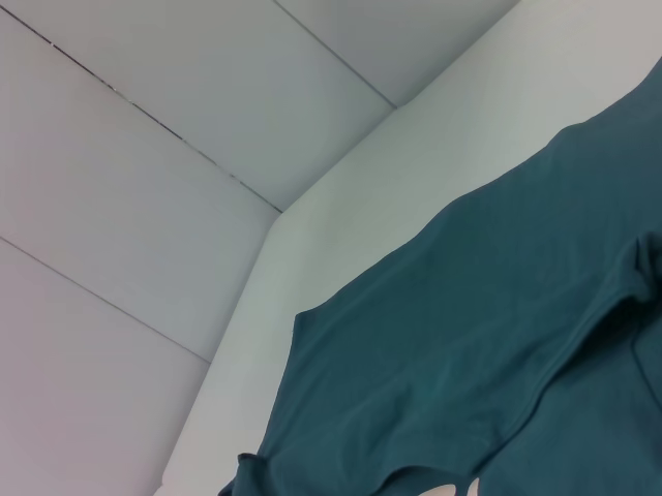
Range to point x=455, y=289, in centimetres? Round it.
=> 56 centimetres
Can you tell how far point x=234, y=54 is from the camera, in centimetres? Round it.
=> 107 centimetres
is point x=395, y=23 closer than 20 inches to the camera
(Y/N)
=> N
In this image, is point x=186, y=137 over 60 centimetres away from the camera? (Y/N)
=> Y
